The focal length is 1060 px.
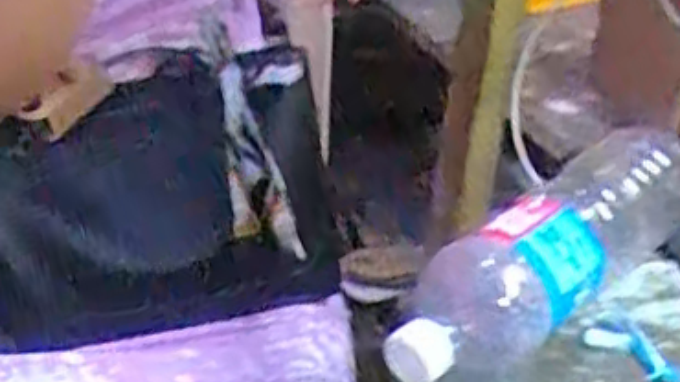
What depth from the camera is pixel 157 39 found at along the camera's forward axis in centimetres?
97.6

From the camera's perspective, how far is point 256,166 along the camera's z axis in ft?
3.072

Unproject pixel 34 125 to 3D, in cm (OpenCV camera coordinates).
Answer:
(-25.5, -5.4, 88.3)

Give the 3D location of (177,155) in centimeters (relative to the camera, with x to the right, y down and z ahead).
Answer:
(-14.5, -3.2, 94.1)

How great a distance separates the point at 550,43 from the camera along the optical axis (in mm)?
1105

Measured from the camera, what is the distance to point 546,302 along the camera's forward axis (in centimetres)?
59.7

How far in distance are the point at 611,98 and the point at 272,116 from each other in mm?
323

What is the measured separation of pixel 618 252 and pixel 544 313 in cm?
9.9

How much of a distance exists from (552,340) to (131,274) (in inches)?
19.58

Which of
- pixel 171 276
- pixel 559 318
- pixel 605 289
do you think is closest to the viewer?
pixel 559 318

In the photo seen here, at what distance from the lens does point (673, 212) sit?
2.325ft

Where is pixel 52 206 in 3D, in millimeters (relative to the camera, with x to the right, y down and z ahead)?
(-242, 13, 887)

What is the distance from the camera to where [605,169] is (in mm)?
702

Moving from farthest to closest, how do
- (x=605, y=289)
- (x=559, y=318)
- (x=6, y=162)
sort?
(x=6, y=162)
(x=605, y=289)
(x=559, y=318)

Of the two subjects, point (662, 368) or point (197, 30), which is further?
point (197, 30)

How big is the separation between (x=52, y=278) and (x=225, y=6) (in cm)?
30.8

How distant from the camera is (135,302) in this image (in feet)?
3.350

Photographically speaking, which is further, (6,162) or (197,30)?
(197,30)

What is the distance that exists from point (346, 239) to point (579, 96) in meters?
0.331

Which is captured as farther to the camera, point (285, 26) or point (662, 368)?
point (285, 26)

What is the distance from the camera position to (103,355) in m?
0.916

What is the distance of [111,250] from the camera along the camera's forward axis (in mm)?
932

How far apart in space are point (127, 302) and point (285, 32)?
11.81 inches
